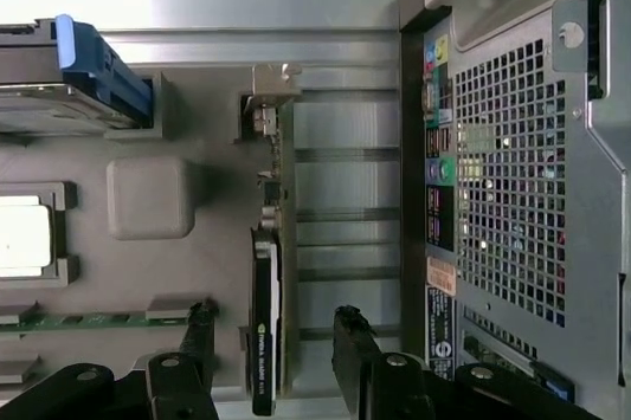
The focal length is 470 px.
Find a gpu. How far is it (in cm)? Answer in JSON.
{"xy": [265, 295], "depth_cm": 22.7}
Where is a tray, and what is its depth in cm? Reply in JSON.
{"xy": [149, 198], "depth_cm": 16.0}
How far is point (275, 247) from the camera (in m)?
0.228
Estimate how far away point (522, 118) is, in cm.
19.4
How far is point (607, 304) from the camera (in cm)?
14.9
